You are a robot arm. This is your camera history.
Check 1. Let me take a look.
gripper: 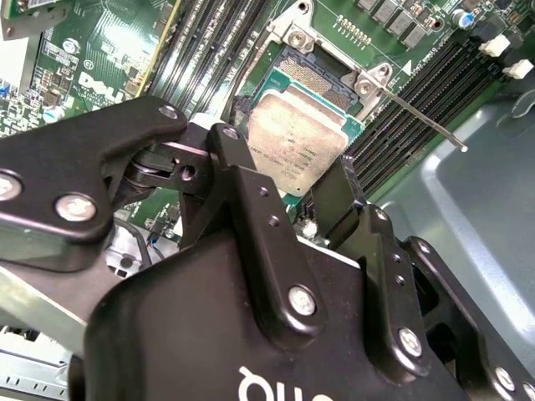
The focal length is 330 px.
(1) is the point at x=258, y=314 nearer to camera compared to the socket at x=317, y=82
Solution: Yes
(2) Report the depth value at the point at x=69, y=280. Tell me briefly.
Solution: Depth: 6.2 centimetres.
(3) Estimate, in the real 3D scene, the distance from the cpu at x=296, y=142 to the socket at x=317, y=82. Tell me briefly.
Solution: It's about 5.7 centimetres.
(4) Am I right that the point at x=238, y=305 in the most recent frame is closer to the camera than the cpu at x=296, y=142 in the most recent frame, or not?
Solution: Yes
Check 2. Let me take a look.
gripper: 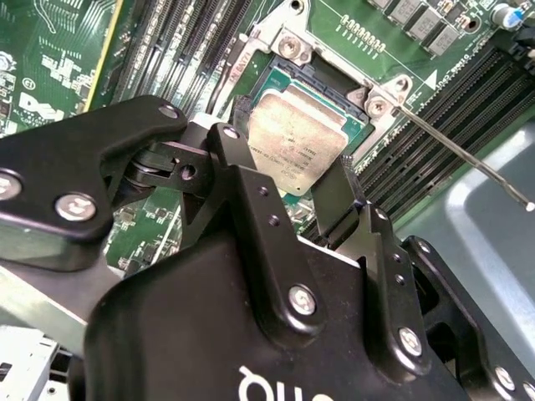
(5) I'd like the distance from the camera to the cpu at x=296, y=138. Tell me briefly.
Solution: It's 14.7 centimetres away.
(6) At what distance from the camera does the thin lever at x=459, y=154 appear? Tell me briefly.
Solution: Approximately 11.2 centimetres.
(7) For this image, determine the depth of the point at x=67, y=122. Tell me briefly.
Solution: Around 7.9 centimetres.
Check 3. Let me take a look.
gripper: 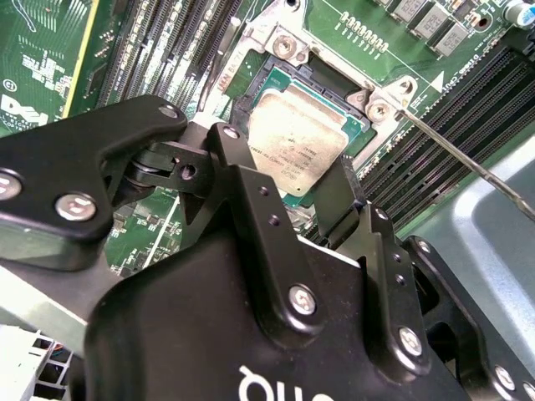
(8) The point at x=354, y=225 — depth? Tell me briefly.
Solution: About 12.5 centimetres.
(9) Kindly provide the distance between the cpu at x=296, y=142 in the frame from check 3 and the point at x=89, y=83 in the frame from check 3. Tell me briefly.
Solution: I'd say 8.3 centimetres.
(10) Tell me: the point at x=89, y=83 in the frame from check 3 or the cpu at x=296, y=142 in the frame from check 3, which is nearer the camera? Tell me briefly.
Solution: the point at x=89, y=83 in the frame from check 3
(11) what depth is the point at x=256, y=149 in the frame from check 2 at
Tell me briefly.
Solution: It's 15.0 centimetres away.
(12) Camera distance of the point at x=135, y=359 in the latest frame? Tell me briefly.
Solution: Approximately 5.0 centimetres.
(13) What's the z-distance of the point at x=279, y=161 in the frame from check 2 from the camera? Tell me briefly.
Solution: Roughly 15.4 centimetres.
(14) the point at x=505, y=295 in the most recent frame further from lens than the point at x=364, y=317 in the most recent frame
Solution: Yes
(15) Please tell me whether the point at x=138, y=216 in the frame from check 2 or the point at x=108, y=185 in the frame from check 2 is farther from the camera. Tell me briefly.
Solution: The point at x=138, y=216 in the frame from check 2, it's more distant.
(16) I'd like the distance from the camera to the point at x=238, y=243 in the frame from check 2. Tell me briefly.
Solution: I'd estimate 8.0 centimetres.
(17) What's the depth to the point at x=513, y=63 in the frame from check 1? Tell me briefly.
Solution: 16.6 centimetres, roughly.
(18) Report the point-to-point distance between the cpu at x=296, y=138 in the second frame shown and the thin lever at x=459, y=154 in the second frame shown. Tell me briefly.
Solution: Roughly 6.4 centimetres in a straight line.
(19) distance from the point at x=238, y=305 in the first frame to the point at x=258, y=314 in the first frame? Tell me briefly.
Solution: That's roughly 0.4 centimetres.
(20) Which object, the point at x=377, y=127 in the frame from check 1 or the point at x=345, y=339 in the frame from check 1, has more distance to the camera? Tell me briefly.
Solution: The point at x=377, y=127 in the frame from check 1 is further.
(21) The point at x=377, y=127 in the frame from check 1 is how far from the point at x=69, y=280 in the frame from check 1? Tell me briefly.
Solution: Just about 18.5 centimetres.
